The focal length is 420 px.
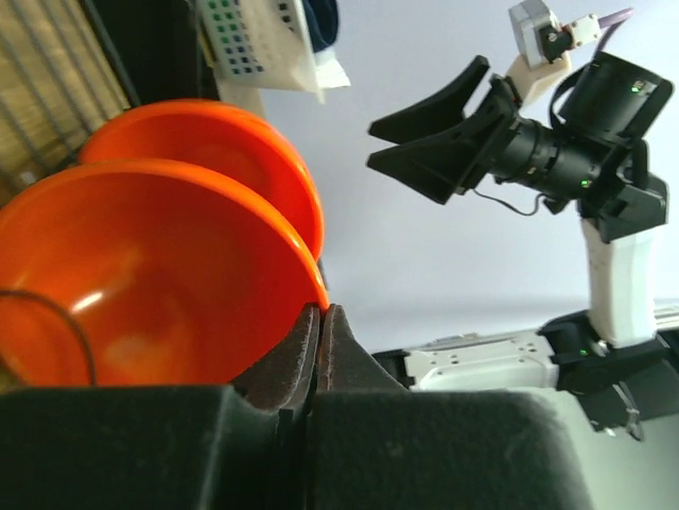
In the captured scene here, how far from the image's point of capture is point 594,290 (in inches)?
19.53

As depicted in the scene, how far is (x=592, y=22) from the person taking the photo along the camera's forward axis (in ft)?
0.95

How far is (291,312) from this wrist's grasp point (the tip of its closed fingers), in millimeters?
18

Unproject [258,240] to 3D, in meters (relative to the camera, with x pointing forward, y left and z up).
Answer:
(0.156, 0.032, 0.007)

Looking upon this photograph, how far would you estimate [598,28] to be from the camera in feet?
0.96

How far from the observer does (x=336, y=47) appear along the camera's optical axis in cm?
62.9

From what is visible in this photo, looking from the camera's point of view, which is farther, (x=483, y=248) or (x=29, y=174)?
(x=483, y=248)

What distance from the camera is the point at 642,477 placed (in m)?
2.21

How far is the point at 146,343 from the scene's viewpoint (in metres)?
0.17

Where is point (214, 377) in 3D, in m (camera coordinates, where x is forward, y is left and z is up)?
(0.179, 0.055, -0.051)

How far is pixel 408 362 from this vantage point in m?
0.59

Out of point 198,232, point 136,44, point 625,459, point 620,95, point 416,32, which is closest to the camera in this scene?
point 198,232

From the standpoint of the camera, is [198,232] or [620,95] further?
[620,95]

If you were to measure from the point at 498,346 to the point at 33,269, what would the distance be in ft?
1.81

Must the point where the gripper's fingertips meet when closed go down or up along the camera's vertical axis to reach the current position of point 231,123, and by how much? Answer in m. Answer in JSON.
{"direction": "up", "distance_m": 0.079}

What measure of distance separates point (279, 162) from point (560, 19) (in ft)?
2.02

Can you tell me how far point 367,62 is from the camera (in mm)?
642

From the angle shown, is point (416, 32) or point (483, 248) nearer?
point (416, 32)

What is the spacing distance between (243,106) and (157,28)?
317 mm

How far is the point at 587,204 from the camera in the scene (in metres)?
0.41

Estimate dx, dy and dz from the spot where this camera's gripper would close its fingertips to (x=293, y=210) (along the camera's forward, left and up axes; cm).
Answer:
(6.1, 1.8, 4.4)

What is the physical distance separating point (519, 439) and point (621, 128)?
0.42 metres

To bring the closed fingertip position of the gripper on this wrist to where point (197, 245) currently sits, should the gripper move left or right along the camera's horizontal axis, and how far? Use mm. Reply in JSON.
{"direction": "left", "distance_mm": 52}

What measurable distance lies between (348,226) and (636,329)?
1.600 feet

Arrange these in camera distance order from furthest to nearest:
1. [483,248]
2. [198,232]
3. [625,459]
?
[625,459] → [483,248] → [198,232]

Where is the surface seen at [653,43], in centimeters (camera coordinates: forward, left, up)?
(61.8, -46.7, 32.6)

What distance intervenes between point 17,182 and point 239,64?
1.030 feet
